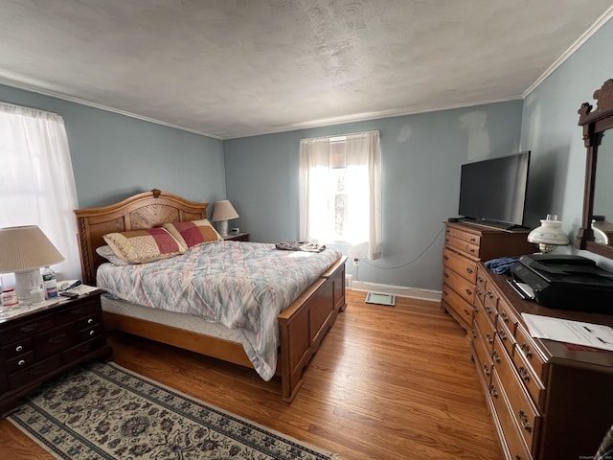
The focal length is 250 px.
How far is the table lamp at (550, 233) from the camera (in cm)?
168.6
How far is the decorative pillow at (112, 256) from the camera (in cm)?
260.2
